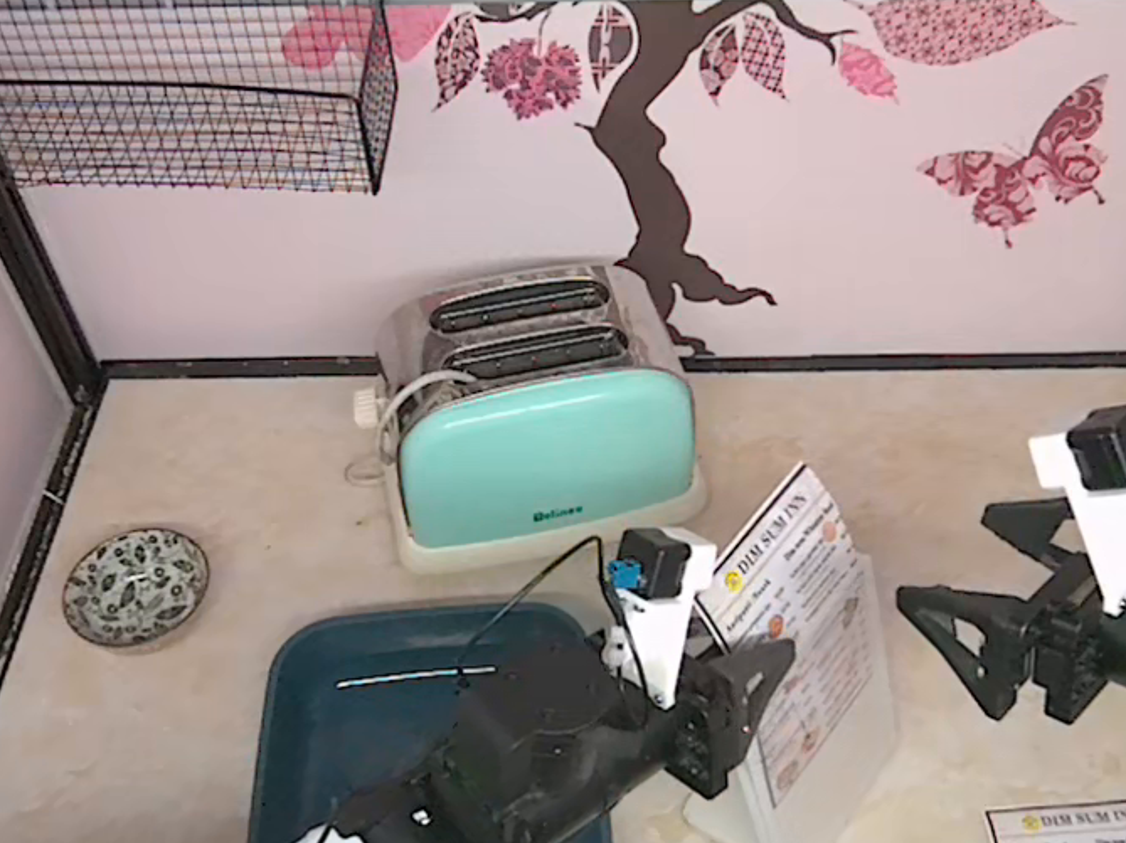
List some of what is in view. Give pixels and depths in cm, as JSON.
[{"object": "black wire basket", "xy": [84, 63], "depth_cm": 97.1}]
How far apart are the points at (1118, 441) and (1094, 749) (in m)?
0.504
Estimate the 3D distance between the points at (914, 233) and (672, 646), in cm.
67.4
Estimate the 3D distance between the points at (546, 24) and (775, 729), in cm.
60.2
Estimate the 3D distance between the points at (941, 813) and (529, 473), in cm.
41.5
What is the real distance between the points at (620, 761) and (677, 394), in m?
0.420
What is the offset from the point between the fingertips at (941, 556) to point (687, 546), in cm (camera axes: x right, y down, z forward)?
-13.9, -0.7, -1.9
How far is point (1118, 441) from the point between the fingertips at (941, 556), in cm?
14.4
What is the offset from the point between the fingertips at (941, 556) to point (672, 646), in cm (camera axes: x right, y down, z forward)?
-14.6, 4.8, -1.2
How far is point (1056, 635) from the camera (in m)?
0.564
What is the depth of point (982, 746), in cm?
95.9
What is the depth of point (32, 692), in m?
1.005
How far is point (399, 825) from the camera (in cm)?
58.6
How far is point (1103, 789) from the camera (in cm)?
94.6
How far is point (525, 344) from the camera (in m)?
1.003
